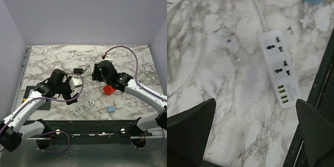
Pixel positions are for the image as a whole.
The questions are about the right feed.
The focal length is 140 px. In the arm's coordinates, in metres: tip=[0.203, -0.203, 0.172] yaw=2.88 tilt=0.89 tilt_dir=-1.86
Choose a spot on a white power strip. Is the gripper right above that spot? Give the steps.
White power strip: pixel (279, 68)
Where the gripper would land: (256, 94)
Offset right in the picture ≈ 0.051 m
Offset up in the picture ≈ 0.059 m
Picture right, in the arm's axes = (cos(yaw), sin(yaw)) = (cos(2.88), sin(2.88)) = (-0.966, 0.259)
Picture up, in the arm's axes = (-sin(yaw), cos(yaw)) = (-0.259, -0.966)
Move = offset right × picture right + offset up × picture up = 0.051 × (-0.966, 0.259) + 0.059 × (-0.259, -0.966) = (-0.065, -0.044) m
Goal = tip + move = (0.203, -0.203) + (-0.065, -0.044) = (0.138, -0.247) m
Length of the move = √((-0.065)² + (-0.044)²) = 0.078 m
Lined up (within 0.02 m)? 0.078 ≥ 0.02, so no
